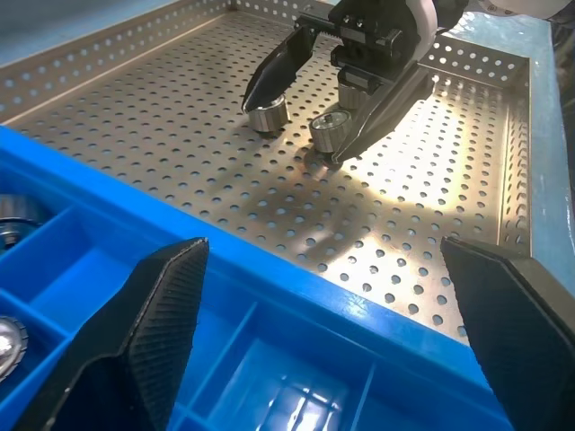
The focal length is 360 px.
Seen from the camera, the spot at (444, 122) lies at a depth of 14.2 inches.
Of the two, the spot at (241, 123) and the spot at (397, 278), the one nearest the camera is the spot at (397, 278).
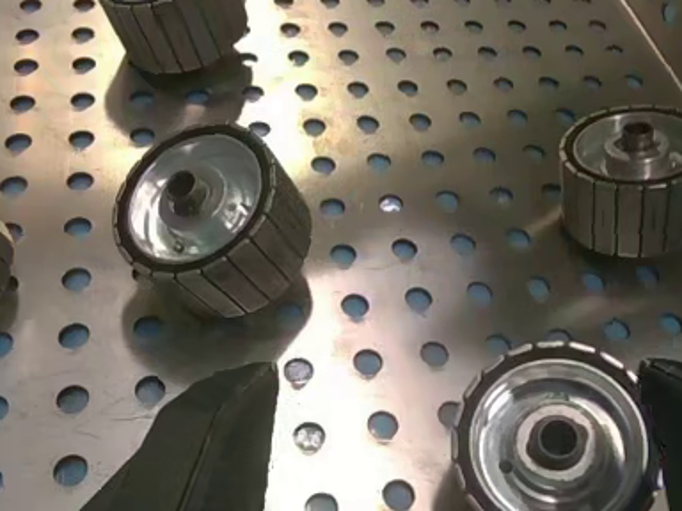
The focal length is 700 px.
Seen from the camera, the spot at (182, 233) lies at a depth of 5.5 inches.
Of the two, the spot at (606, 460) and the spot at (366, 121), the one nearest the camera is the spot at (606, 460).
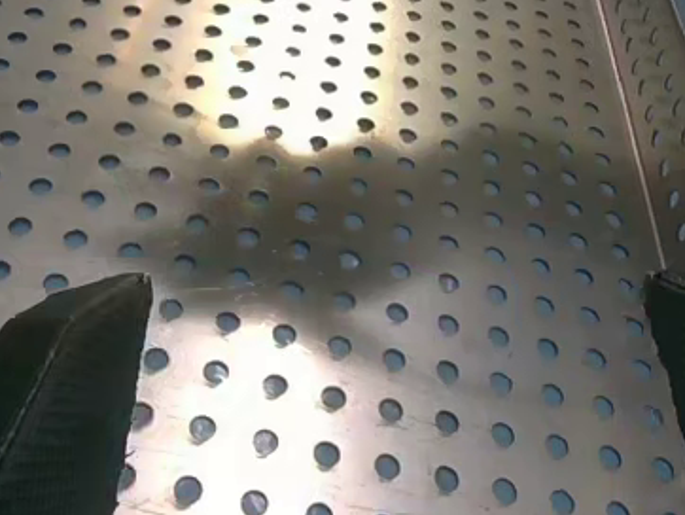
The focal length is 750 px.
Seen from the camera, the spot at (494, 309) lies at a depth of 8.7 inches.
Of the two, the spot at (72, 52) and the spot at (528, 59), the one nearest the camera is the spot at (72, 52).
